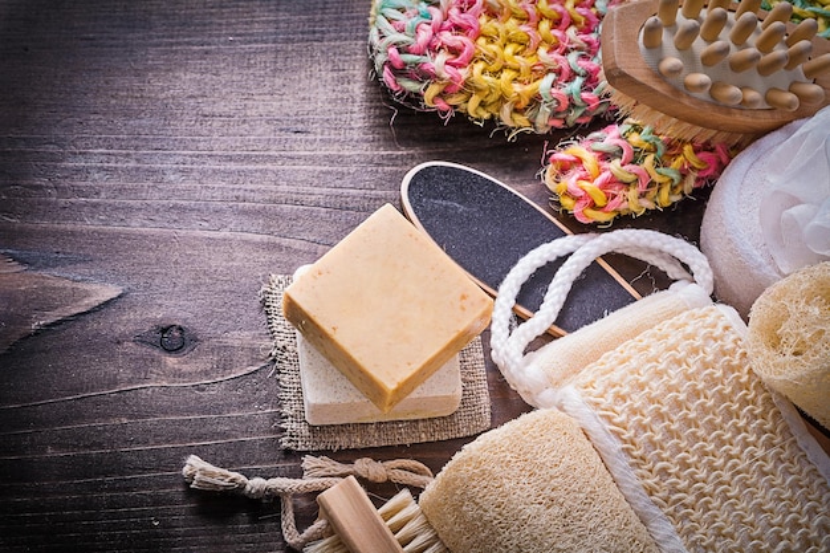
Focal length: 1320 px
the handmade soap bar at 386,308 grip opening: 77 millimeters.
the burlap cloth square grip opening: 97 millimeters.
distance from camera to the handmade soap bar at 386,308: 553 millimeters.
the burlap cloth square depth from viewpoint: 588 millimeters.
